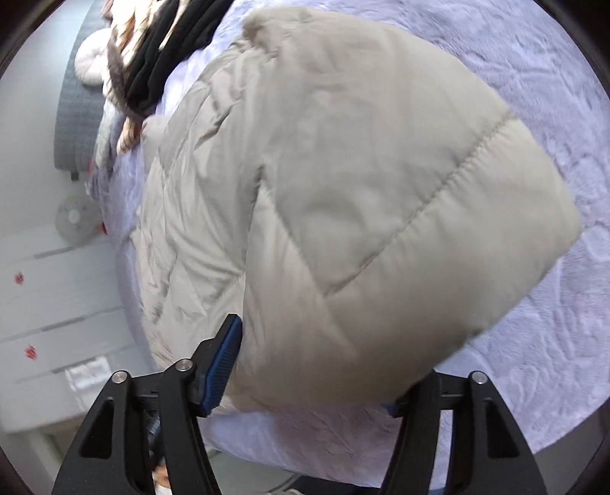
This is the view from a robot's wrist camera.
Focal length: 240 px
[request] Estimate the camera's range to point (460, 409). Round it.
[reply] It's roughly 2 inches from the lens.
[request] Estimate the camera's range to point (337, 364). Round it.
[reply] It's roughly 3 inches from the lens.
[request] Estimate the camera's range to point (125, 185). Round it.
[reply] It's roughly 25 inches from the lens.
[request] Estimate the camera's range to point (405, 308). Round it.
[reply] It's roughly 2 inches from the lens.
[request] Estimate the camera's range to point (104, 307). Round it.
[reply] It's roughly 59 inches from the lens.
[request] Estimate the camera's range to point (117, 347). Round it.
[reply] It's roughly 56 inches from the lens.
